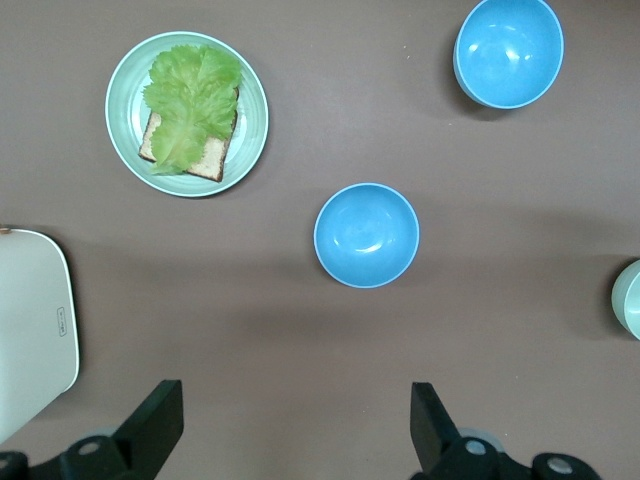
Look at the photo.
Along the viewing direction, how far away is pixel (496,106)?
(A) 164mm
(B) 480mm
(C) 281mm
(B) 480mm
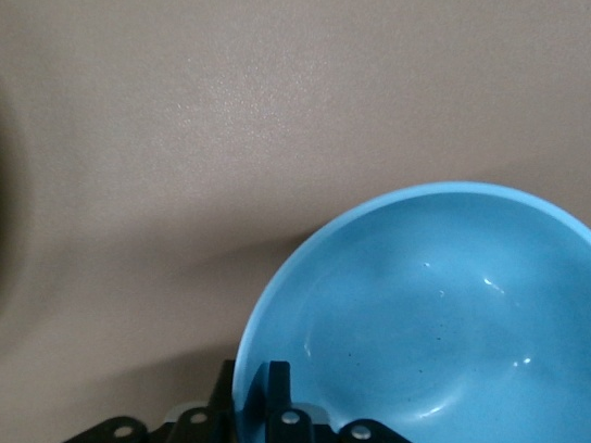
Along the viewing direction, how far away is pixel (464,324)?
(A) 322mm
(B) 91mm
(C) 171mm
(C) 171mm
